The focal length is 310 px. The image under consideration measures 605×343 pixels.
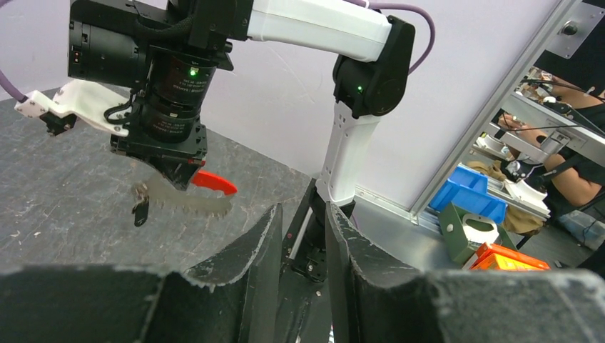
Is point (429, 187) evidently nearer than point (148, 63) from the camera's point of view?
No

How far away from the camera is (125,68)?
0.857ft

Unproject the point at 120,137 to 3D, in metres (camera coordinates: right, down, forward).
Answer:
(-0.194, -0.036, 0.318)

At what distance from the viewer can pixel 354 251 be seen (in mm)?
88

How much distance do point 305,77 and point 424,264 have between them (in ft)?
1.856

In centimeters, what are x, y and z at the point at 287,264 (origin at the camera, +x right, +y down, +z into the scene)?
(-4.0, 18.2, 60.5)

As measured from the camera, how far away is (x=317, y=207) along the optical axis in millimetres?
595

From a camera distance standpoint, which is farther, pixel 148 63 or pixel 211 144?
pixel 211 144

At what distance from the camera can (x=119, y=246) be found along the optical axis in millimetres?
506

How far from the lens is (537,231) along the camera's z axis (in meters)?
1.445

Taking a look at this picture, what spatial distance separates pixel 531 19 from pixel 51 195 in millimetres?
1007

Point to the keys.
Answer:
(140,211)

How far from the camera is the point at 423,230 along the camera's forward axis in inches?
34.62

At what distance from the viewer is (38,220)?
0.492 metres

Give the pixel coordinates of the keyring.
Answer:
[187, 203]

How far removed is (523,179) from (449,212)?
0.682 meters

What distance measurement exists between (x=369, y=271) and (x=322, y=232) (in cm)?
56.0

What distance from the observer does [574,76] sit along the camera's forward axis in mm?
757
